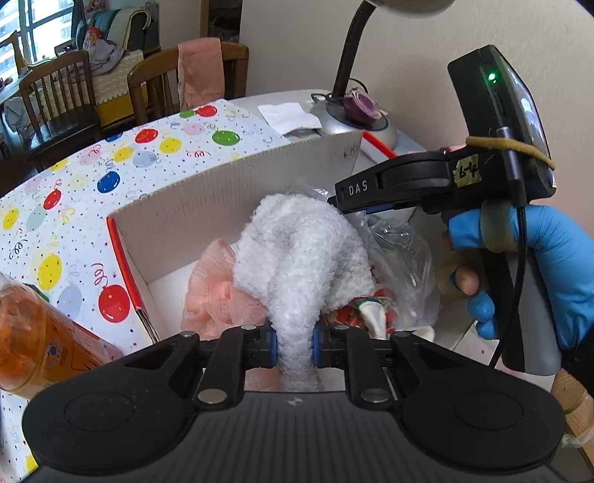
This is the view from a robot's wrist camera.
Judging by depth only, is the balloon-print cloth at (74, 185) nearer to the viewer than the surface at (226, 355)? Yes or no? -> No.
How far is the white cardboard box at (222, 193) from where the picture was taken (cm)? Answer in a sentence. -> The white cardboard box at (222, 193) appears at a camera distance of 23.2cm.
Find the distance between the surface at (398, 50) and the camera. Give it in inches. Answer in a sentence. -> From the lens, the surface at (398, 50) is about 17.8in away.
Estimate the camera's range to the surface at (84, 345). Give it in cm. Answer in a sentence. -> In camera coordinates, the surface at (84, 345) has a depth of 13.0cm.
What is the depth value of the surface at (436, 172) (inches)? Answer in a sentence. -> In camera coordinates, the surface at (436, 172) has a depth of 5.1in.
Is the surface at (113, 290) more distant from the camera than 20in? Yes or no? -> No.
